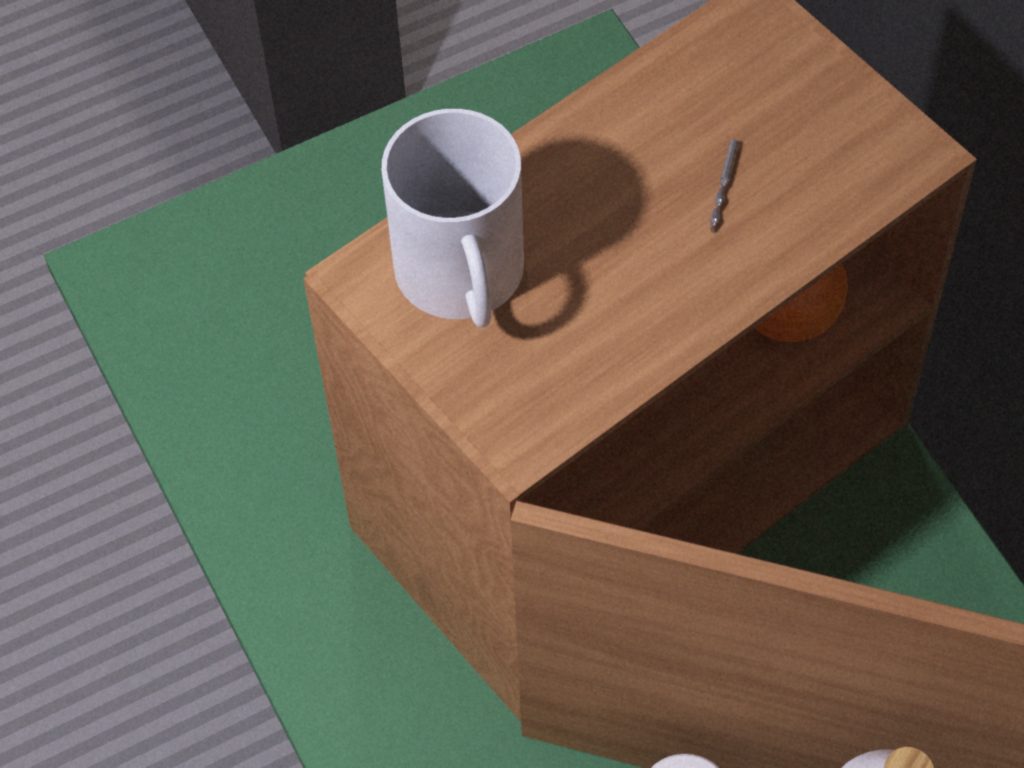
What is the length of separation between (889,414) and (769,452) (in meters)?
0.105

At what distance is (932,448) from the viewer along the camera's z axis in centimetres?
232.3

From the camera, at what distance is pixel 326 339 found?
1.540 meters

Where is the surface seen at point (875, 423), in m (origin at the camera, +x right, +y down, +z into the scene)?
(0.294, 0.032, 1.841)

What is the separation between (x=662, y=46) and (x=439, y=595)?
0.439 m

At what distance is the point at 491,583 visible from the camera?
5.119ft

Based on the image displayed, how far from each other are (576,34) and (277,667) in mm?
660

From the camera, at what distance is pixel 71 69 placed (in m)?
2.993

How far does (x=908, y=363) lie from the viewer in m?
1.770

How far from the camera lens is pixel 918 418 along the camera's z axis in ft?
7.622

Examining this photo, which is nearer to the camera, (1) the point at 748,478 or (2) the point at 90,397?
(1) the point at 748,478

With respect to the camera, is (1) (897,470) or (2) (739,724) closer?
(2) (739,724)

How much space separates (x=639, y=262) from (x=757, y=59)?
188mm

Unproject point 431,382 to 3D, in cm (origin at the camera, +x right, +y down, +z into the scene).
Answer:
(-5.2, -0.1, 145.7)

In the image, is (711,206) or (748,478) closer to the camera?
(711,206)

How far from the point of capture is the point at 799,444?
1832 millimetres

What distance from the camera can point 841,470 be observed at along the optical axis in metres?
1.820
